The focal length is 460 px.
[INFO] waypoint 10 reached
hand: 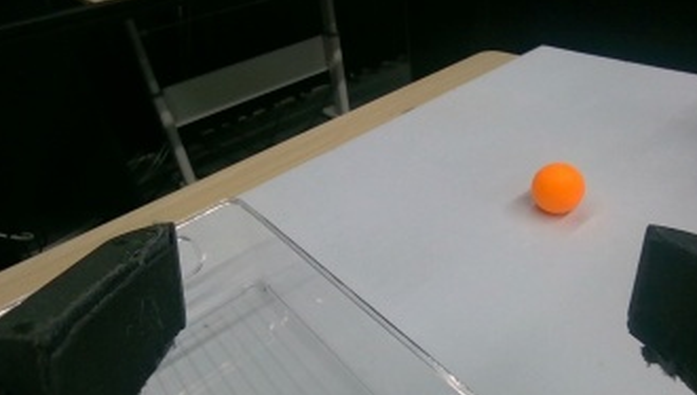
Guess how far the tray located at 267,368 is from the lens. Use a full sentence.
The depth at the tray located at 267,368 is 28.7 centimetres.
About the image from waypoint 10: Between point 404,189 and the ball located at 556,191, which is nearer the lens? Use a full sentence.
Comparing how far the ball located at 556,191 and point 404,189 are from the camera, the nearer is the ball located at 556,191.
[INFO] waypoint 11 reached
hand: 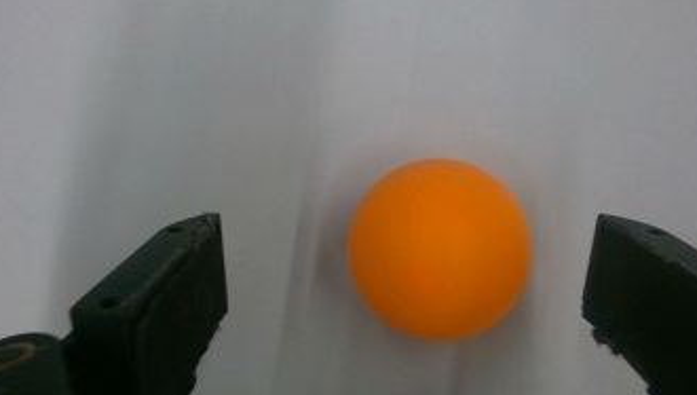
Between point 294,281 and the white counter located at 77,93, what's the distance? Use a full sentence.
Taking depth into account, point 294,281 and the white counter located at 77,93 are 9.1 centimetres apart.
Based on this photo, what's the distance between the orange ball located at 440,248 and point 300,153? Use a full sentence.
The vector from the orange ball located at 440,248 to point 300,153 has a length of 6.0 centimetres.
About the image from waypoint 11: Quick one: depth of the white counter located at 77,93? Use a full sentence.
By my estimate, the white counter located at 77,93 is 14.8 centimetres from the camera.
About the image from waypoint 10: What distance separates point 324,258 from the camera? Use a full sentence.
Point 324,258 has a depth from the camera of 37.0 centimetres.
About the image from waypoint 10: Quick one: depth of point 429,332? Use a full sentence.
The range from the camera to point 429,332 is 29.6 centimetres.
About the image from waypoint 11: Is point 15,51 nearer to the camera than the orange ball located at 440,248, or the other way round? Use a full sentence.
Comparing the orange ball located at 440,248 with point 15,51, the nearer to the camera is the orange ball located at 440,248.
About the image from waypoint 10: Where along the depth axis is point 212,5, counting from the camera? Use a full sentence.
The picture puts point 212,5 at a depth of 174.6 centimetres.
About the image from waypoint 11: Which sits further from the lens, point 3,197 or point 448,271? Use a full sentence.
From the camera's viewpoint, the farther of point 448,271 and point 3,197 is point 3,197.
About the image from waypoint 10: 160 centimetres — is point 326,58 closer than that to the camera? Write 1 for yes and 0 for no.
0
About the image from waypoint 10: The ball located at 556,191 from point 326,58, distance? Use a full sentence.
The actual distance between the ball located at 556,191 and point 326,58 is close to 177.3 centimetres.
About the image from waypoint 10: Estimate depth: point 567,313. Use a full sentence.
The depth of point 567,313 is 29.2 centimetres.
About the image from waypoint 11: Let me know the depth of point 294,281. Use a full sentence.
Point 294,281 has a depth from the camera of 13.2 centimetres.
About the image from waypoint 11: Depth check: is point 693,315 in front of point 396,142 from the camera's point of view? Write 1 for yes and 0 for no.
1
